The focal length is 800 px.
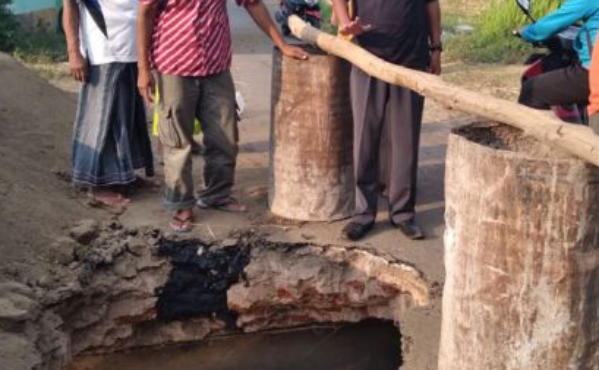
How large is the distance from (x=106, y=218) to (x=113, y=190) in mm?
398

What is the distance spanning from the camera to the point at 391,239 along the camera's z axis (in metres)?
4.45

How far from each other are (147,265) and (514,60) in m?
8.36

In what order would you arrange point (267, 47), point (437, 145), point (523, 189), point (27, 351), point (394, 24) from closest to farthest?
1. point (523, 189)
2. point (27, 351)
3. point (394, 24)
4. point (437, 145)
5. point (267, 47)

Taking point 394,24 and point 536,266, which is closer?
point 536,266

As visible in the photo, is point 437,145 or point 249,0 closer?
point 249,0

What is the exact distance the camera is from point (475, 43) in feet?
40.6

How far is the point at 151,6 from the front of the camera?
4282 mm

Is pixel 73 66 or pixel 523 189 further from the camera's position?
pixel 73 66

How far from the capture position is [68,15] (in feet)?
15.2

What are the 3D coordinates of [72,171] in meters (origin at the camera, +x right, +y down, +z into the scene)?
(-1.44, -0.09, 5.19)

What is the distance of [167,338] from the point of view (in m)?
4.58

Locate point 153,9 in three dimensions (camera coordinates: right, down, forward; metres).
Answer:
(-0.78, -0.94, 4.30)

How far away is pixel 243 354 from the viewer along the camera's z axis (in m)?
4.88

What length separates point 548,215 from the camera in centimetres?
239

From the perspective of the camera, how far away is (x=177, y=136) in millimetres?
4502

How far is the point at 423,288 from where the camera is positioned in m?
4.01

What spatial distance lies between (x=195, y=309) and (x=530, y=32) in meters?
2.43

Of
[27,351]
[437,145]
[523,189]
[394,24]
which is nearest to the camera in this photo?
[523,189]

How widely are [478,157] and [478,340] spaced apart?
1.96ft

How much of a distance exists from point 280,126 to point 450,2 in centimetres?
2115

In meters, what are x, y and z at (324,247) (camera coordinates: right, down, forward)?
(0.14, 0.34, 4.38)

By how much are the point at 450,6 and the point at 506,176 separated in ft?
69.5
